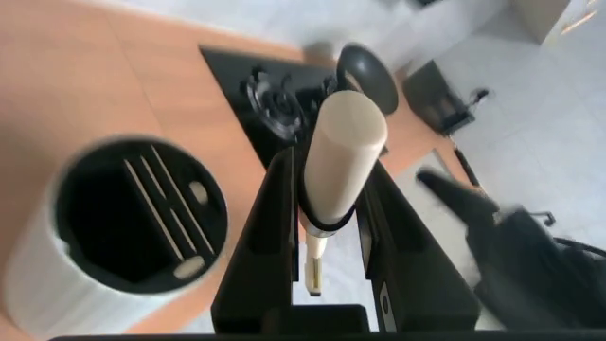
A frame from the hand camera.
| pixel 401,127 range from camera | 58.0 inches |
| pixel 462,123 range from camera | 72.6 inches |
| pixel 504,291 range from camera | 7.5 inches |
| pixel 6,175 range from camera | 13.4 inches |
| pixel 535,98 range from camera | 71.9 inches |
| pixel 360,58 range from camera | 42.9 inches |
